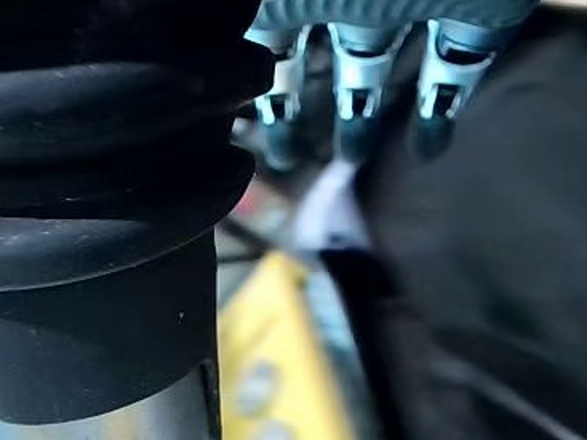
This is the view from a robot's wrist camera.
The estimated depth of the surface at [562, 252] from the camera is 0.165 m.
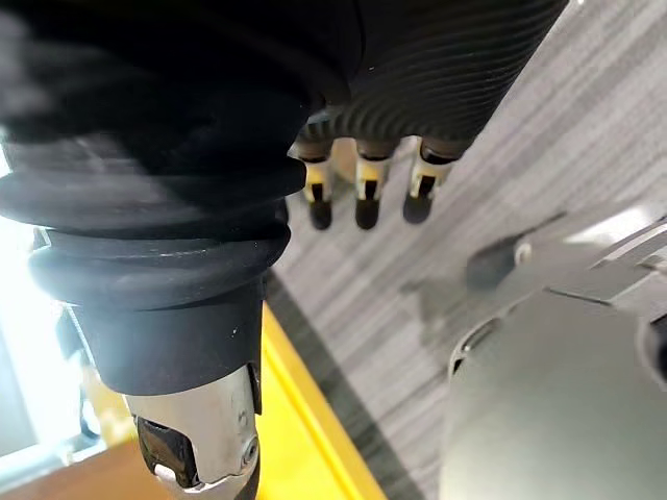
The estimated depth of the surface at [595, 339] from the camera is 0.151 m.
